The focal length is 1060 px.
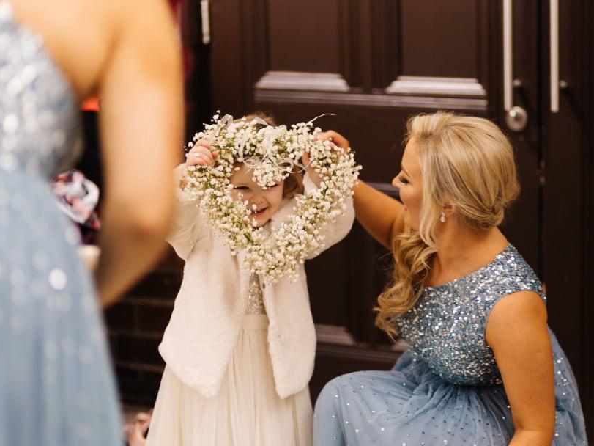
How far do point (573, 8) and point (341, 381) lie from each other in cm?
137

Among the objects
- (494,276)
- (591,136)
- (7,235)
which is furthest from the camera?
(591,136)

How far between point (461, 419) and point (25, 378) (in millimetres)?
1577

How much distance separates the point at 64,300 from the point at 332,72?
250 cm

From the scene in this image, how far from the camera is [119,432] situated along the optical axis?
1245mm

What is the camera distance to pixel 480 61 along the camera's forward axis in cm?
336

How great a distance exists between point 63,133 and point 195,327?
1.39 meters

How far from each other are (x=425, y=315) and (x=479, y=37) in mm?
1129

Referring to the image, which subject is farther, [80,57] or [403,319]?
[403,319]

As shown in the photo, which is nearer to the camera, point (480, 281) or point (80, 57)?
point (80, 57)

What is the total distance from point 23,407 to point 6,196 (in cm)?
23

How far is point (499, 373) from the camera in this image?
2.58 metres

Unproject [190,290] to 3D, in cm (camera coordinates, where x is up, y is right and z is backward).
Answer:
(-16, -26, -258)

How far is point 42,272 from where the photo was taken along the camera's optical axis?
1168 mm

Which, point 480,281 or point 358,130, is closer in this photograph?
point 480,281

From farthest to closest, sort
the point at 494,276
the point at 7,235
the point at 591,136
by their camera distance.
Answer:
the point at 591,136
the point at 494,276
the point at 7,235

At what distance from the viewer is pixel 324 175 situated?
8.32ft

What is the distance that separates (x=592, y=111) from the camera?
10.7ft

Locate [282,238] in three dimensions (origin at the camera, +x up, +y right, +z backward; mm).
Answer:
(-37, -34, -2463)

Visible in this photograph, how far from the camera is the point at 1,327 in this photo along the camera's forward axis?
3.77 feet

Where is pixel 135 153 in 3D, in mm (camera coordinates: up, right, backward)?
(78, -182, -1203)

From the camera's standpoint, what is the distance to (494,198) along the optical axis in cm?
248

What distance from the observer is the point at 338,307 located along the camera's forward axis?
12.2 ft
